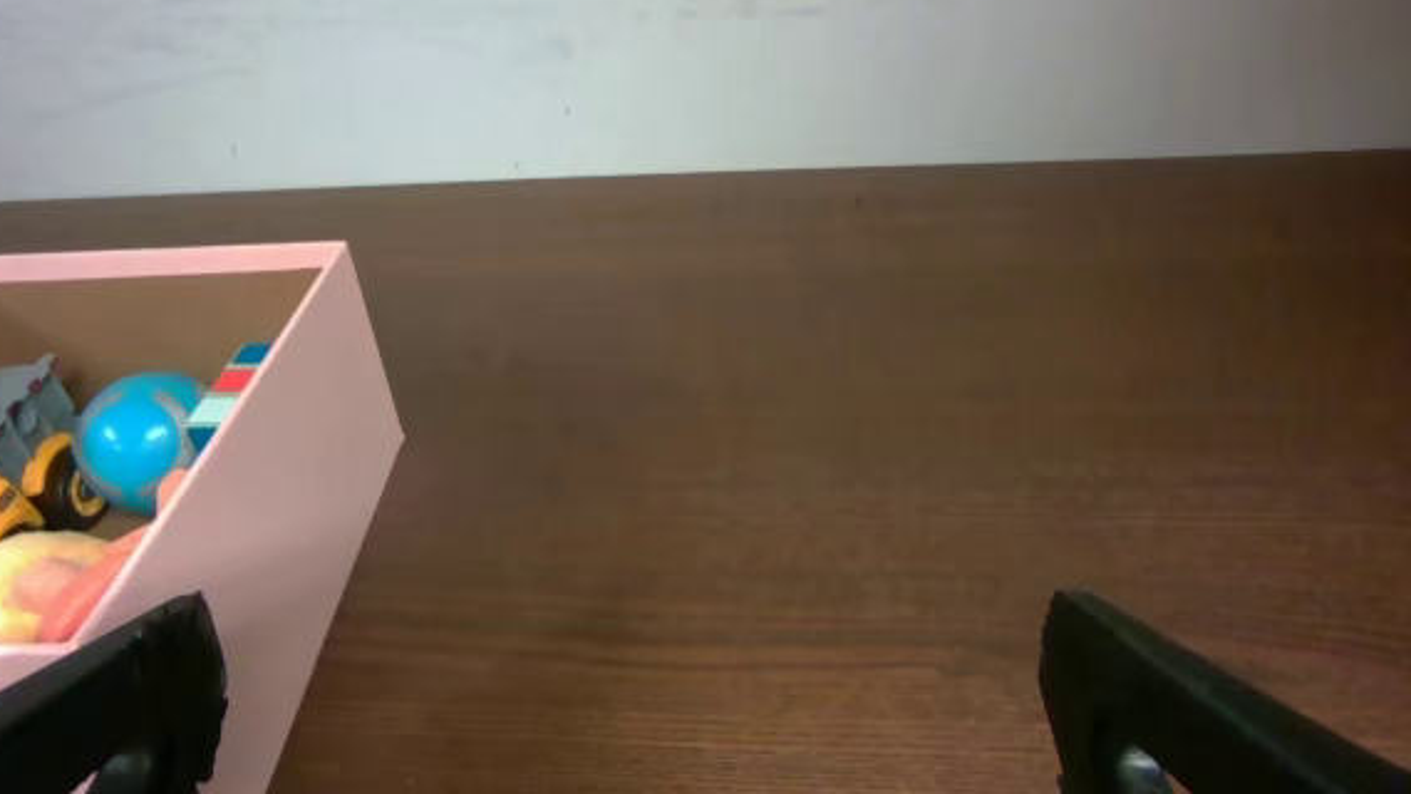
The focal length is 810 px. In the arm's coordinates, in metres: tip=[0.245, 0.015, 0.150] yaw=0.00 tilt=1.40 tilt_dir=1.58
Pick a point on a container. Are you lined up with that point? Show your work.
Container: pixel (246, 524)
Going straight down, the gripper lands: below the picture
Offset right in the picture ≈ -0.115 m
Offset up in the picture ≈ 0.109 m
Picture right, in the arm's axes = (cos(yaw), sin(yaw)) = (cos(0.00), sin(0.00)) = (1.000, 0.000)
Picture up, in the arm's axes = (-sin(yaw), cos(yaw)) = (0.000, 1.000)
Move = offset right * picture right + offset up * picture up = -0.115 * (1.000, 0.000) + 0.109 * (0.000, 1.000) = (-0.115, 0.109) m
New position = tip + move = (0.245, 0.015) + (-0.115, 0.109) = (0.130, 0.124) m
Distance to move = sqrt((-0.115)^2 + 0.109^2) = 0.158 m
Lined up (within 0.02 m)? 0.158 >= 0.02, so no
